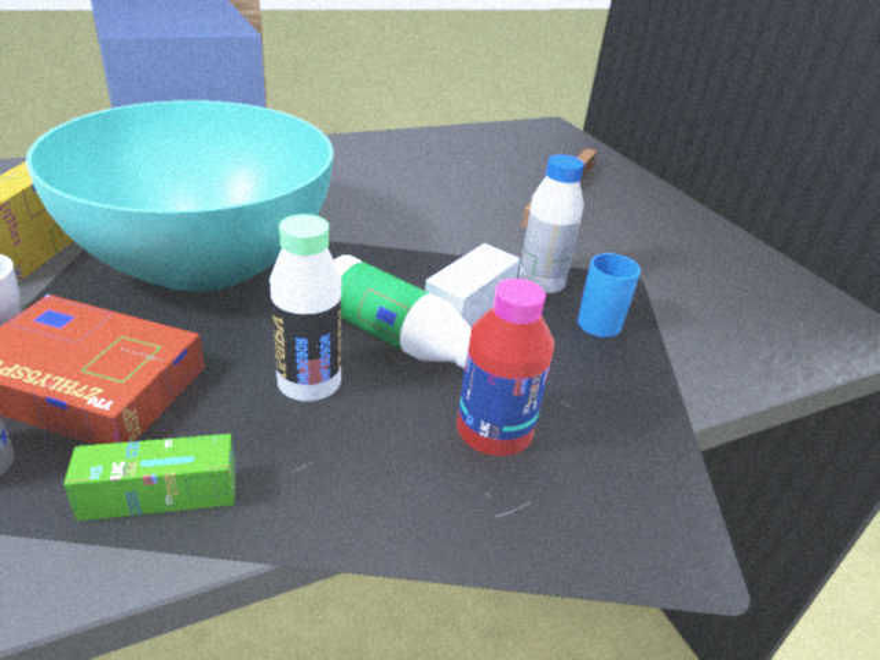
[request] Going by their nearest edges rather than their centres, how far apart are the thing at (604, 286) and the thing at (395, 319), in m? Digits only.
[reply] 0.11
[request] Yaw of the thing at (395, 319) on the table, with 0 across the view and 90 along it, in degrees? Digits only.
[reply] 36
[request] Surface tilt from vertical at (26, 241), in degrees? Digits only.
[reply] 0
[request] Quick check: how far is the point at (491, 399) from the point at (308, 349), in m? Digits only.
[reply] 0.13
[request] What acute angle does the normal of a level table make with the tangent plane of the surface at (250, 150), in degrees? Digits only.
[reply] 22
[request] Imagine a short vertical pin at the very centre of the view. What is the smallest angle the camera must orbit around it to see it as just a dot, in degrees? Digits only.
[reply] 54
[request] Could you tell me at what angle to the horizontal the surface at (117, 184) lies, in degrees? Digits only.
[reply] 57
